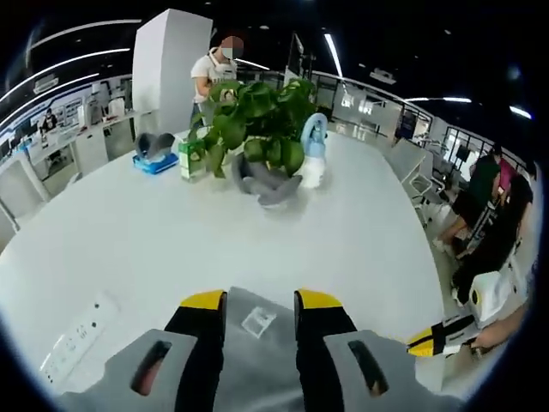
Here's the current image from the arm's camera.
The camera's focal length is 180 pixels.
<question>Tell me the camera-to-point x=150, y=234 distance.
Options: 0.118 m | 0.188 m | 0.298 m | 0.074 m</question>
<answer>0.298 m</answer>
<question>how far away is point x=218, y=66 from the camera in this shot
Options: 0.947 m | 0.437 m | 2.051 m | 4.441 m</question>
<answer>0.947 m</answer>
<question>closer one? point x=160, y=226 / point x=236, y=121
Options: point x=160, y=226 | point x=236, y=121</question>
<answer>point x=160, y=226</answer>
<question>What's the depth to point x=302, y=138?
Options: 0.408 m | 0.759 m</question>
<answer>0.408 m</answer>
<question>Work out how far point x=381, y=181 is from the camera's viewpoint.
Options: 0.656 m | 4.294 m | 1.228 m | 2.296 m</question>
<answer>0.656 m</answer>
